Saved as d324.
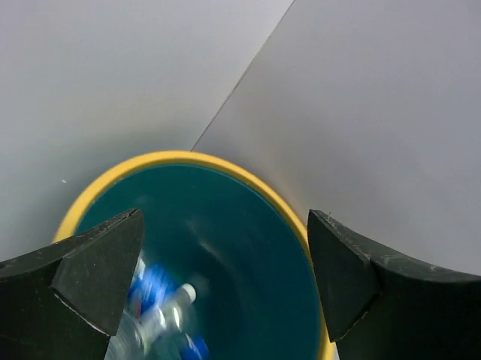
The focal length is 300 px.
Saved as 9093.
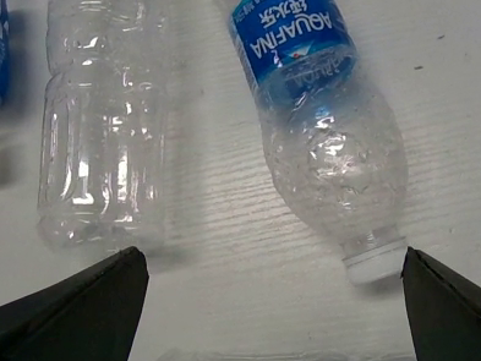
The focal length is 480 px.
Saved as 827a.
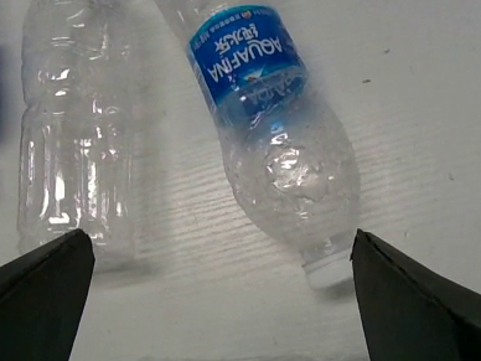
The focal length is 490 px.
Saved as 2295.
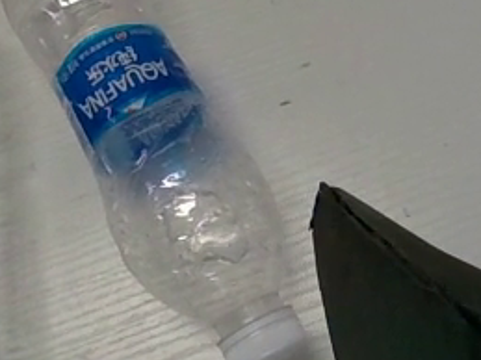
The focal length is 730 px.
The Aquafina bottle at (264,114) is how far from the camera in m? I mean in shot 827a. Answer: Approximately 0.237m.
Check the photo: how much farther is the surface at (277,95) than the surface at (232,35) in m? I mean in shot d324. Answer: Approximately 0.042m.
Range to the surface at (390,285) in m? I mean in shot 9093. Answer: Approximately 0.245m.
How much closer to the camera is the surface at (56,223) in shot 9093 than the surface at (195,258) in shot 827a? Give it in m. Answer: 0.045m.
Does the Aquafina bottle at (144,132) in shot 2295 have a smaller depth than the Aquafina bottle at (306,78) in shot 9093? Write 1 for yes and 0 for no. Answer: 0
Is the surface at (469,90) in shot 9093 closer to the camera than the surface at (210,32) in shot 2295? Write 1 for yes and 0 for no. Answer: 1
